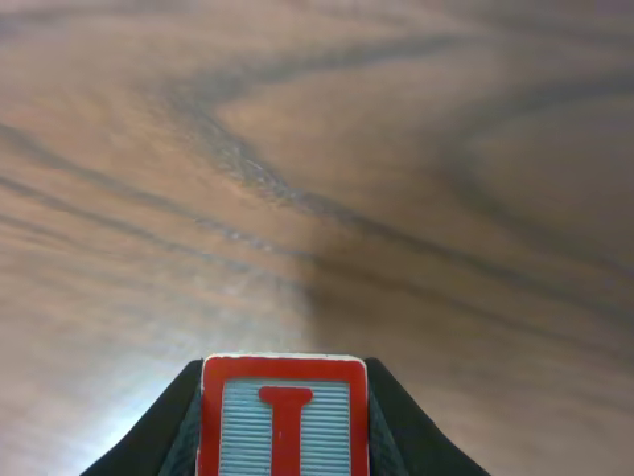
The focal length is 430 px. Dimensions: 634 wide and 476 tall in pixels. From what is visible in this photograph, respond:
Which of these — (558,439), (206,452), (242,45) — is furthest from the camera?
(242,45)

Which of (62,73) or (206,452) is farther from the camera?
(62,73)

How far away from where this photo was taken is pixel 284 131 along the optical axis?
151 mm

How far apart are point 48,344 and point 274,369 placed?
115 mm

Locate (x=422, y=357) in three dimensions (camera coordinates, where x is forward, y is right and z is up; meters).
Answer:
(0.140, 0.033, -0.038)

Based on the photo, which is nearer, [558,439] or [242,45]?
[558,439]

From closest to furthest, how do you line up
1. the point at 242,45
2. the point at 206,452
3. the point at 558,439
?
the point at 206,452 < the point at 558,439 < the point at 242,45

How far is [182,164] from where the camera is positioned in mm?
152

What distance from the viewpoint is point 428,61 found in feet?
0.498

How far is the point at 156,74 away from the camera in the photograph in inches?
6.16

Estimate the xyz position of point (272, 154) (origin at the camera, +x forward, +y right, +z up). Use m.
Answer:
(0.151, -0.016, 0.030)

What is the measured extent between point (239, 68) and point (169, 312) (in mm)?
92

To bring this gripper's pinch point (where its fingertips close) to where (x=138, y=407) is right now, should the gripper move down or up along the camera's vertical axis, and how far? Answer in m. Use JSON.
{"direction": "down", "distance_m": 0.024}

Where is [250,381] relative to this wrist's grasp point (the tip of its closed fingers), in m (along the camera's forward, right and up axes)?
(-0.020, -0.002, 0.009)

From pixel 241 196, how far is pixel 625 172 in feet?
0.408

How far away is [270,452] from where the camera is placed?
2.89 inches

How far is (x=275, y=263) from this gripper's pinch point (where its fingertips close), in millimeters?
58

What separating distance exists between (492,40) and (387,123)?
0.149 feet

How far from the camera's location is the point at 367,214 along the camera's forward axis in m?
0.147

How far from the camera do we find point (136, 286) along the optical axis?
147mm

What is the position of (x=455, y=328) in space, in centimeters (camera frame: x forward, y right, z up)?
(14.1, 4.4, -2.9)

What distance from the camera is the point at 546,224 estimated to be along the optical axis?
0.471 feet

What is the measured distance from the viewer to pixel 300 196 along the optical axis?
0.148m

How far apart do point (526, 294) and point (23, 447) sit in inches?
7.05

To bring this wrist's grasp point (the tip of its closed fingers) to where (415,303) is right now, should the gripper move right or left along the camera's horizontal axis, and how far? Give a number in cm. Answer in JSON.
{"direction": "right", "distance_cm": 4.1}

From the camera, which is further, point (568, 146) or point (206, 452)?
point (568, 146)

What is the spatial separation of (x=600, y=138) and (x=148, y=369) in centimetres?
16.8
